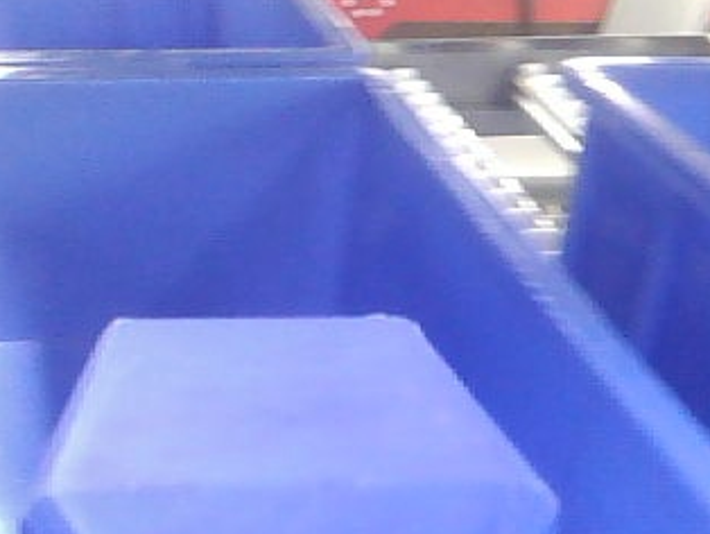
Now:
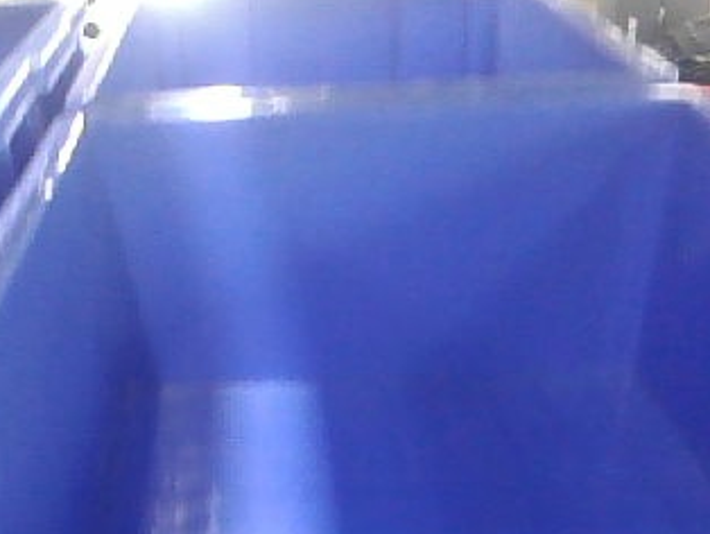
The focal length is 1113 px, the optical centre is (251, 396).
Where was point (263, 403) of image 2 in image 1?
out of view
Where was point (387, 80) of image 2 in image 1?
[114, 4]
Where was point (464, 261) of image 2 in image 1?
[176, 225]
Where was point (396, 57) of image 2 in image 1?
out of view
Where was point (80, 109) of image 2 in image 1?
out of view
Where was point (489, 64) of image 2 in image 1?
out of view
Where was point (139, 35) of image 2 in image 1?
out of view
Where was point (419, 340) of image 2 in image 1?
[137, 299]
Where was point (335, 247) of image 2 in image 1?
[50, 213]
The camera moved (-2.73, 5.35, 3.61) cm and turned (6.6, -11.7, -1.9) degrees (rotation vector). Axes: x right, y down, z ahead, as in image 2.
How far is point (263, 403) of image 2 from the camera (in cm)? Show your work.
Match in image 1: out of view, so can't triangulate
Depth ≈ 65.3 cm
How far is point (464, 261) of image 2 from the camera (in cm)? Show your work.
Match in image 1: (176, 225)
Lens distortion: small
Corrected for the turn = (176, 225) rotated by (-6.6, 11.7, 1.9) degrees = (408, 356)
Parallax in y = 356 − 261 = 95 px
Pixels from centre = 356 − 396 = -40 px
Depth = (focal length × move down − pixels from centre × move ahead) ÷ parallax = (1113 × 5.35 − (-40) × 3.61) ÷ 95 = (5954.55 − (-144.4)) ÷ 95 = 6098.95 ÷ 95 = 64.2 cm
